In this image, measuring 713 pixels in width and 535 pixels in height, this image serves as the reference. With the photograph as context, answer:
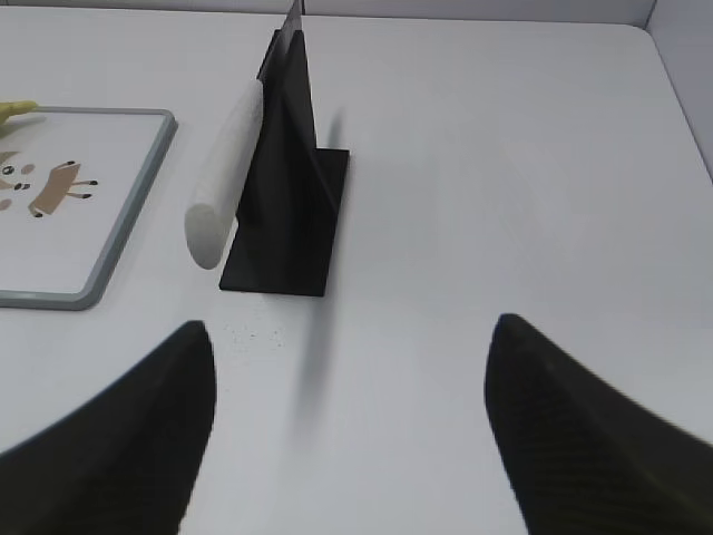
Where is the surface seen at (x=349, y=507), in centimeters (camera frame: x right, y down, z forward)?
(-0.5, 14.6, 30.8)

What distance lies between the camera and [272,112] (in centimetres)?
34.2

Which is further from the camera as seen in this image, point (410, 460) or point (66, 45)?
point (66, 45)

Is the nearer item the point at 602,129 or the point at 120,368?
the point at 120,368

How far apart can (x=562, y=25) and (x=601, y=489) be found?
64.0cm

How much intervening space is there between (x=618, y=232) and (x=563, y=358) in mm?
368

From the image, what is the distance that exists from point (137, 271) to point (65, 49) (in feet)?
1.111

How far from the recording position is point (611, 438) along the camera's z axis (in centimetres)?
7.4

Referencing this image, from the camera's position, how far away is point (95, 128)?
51.2cm

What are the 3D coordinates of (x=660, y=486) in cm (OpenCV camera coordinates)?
(3.4, 2.7, 6.2)

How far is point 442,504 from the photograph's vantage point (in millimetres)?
308

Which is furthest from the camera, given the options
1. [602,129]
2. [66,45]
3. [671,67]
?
[66,45]

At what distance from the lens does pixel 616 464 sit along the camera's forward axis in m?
0.069

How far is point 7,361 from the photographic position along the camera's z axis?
37.1cm

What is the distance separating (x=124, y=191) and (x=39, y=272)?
9.2 centimetres

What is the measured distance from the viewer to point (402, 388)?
0.351 m

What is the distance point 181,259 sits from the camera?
1.383ft

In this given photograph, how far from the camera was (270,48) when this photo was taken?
0.380 meters

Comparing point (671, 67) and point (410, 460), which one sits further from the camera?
point (671, 67)

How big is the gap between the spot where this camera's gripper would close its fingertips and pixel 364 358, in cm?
24.9

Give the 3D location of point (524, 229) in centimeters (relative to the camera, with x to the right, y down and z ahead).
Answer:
(13.0, -1.4, 43.0)

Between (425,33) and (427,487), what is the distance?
47.8cm

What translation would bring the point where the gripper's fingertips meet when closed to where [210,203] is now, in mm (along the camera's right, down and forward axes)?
(-68, -46, 135)

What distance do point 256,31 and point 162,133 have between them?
0.190 meters

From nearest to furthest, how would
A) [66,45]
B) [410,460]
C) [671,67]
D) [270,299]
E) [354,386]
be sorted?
[410,460], [354,386], [270,299], [671,67], [66,45]

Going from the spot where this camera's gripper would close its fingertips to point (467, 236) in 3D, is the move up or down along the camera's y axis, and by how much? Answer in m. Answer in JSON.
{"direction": "up", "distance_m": 0.033}

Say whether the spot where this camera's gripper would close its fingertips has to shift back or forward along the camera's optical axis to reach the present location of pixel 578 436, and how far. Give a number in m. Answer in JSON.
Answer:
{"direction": "back", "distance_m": 0.041}
